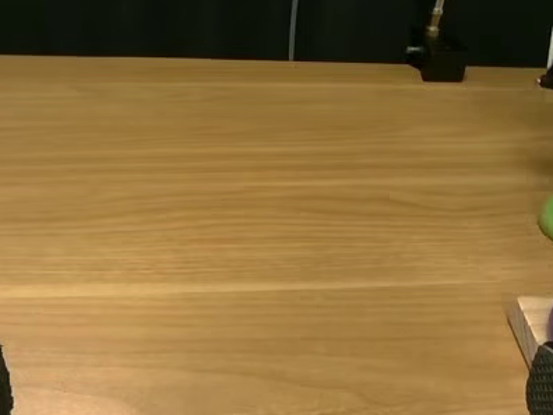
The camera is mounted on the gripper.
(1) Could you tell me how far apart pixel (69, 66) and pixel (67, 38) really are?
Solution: distance from pixel (69, 66) to pixel (67, 38) is roughly 4.1 inches
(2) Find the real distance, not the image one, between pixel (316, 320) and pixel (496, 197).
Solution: The real-world distance between pixel (316, 320) and pixel (496, 197) is approximately 7.7 inches.
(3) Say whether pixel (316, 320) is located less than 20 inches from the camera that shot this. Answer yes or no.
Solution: Yes.
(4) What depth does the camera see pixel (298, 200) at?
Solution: Relative to the camera, pixel (298, 200) sits at a depth of 15.5 inches.
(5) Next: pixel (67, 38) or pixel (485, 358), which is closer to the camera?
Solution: From the camera's viewpoint, the closer of pixel (67, 38) and pixel (485, 358) is pixel (485, 358).
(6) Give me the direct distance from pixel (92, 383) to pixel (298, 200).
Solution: The distance from pixel (92, 383) to pixel (298, 200) is 7.5 inches.
